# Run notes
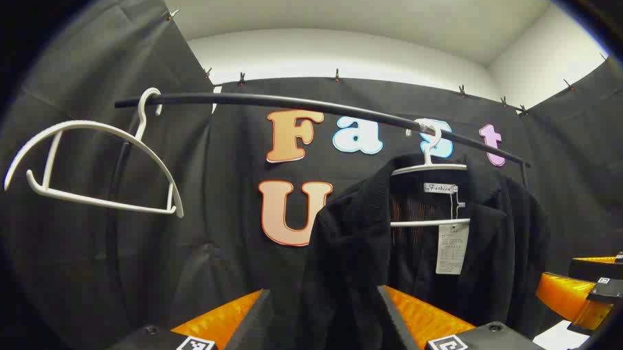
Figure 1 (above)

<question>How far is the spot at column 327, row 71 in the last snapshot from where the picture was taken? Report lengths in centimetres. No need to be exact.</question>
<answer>122</answer>
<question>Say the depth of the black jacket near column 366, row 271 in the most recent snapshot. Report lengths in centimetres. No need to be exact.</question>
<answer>27</answer>
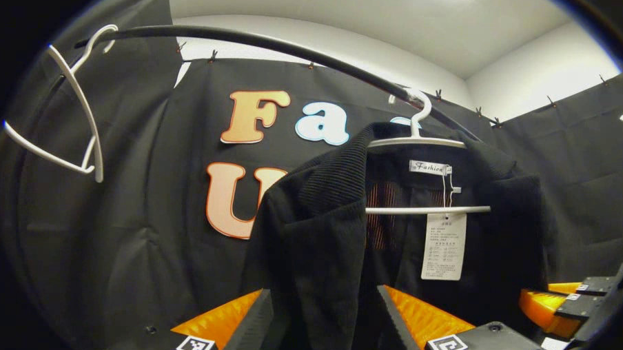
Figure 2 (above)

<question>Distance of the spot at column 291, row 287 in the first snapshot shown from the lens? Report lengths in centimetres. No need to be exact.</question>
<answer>87</answer>
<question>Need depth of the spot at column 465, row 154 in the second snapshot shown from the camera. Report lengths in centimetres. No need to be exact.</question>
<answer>22</answer>
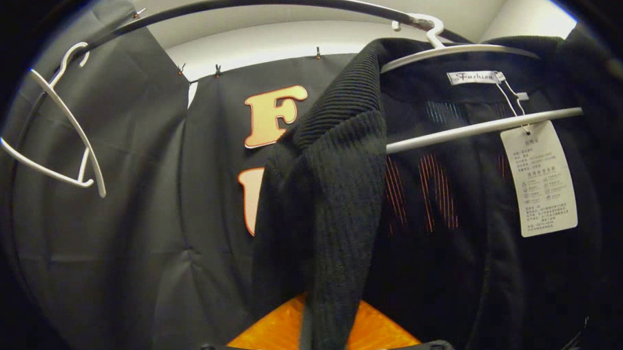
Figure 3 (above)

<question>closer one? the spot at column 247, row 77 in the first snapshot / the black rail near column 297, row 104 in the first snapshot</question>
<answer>black rail near column 297, row 104 in the first snapshot</answer>
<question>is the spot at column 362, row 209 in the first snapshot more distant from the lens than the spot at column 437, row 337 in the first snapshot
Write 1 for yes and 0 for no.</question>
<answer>1</answer>
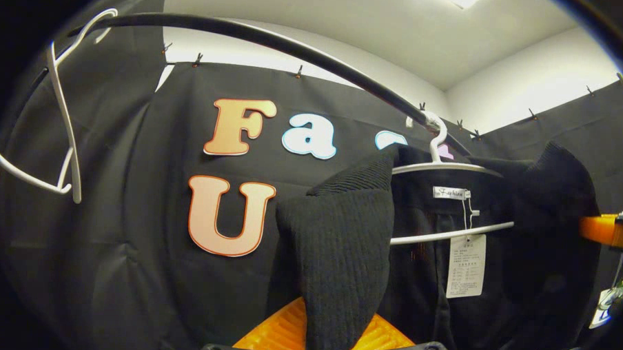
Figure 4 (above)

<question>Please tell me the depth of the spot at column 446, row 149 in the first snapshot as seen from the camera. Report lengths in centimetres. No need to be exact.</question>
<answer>96</answer>
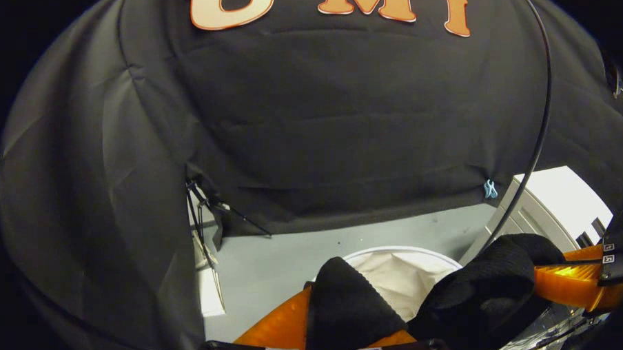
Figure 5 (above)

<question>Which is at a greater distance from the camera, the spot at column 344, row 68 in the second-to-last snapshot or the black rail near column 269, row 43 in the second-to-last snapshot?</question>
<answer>spot at column 344, row 68 in the second-to-last snapshot</answer>
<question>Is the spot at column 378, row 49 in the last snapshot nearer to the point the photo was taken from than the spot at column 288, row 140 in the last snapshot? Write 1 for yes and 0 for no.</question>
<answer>1</answer>
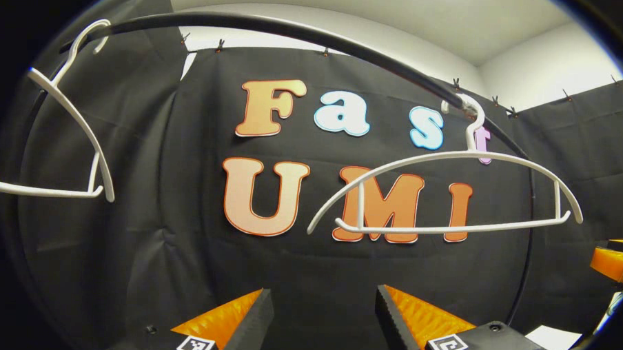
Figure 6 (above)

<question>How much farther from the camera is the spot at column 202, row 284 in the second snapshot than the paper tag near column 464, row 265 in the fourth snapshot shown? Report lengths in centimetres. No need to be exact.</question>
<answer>54</answer>
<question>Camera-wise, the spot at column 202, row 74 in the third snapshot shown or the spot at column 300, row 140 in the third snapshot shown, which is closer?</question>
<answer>spot at column 300, row 140 in the third snapshot shown</answer>
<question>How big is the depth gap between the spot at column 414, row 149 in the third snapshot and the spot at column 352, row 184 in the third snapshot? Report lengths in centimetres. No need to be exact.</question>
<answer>4</answer>
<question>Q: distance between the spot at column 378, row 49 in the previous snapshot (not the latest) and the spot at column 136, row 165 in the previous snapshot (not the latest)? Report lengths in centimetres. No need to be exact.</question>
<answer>93</answer>
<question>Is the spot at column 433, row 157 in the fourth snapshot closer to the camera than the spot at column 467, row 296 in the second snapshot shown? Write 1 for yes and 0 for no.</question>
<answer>0</answer>
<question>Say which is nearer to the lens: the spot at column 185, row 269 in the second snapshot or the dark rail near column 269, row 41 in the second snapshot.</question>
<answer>dark rail near column 269, row 41 in the second snapshot</answer>
